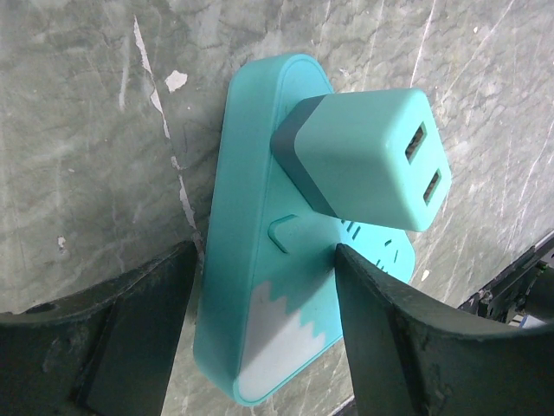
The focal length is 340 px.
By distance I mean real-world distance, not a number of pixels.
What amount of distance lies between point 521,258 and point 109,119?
0.45 metres

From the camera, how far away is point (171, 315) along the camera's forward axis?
117 millimetres

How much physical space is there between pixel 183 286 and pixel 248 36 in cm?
10.3

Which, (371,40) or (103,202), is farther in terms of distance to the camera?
(371,40)

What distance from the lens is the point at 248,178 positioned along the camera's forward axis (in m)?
0.12

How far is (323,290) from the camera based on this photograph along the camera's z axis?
147 millimetres

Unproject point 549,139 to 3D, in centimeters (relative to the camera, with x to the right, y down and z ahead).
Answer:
(27.4, -7.0, 33.6)

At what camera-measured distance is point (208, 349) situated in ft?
0.43

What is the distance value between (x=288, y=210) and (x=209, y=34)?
0.07 meters

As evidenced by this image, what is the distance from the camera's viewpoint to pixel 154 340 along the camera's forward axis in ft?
0.34

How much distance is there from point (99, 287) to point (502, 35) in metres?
0.29

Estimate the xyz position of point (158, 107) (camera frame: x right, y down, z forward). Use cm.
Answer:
(-4.4, -3.9, 12.7)

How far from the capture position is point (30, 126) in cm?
10.8

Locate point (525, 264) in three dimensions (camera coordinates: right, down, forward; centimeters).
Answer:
(29.5, 6.4, 39.6)

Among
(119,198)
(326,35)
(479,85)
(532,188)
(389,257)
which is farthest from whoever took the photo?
(532,188)

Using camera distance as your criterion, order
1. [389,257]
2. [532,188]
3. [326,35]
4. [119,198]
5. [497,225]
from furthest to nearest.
[532,188]
[497,225]
[389,257]
[326,35]
[119,198]

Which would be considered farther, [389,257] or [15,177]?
[389,257]

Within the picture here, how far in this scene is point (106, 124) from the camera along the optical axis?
120 mm

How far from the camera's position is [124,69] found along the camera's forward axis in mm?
118

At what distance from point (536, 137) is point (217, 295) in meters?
0.34

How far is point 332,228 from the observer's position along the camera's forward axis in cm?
14.4

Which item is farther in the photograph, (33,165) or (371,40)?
(371,40)

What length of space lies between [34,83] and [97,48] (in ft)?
0.07
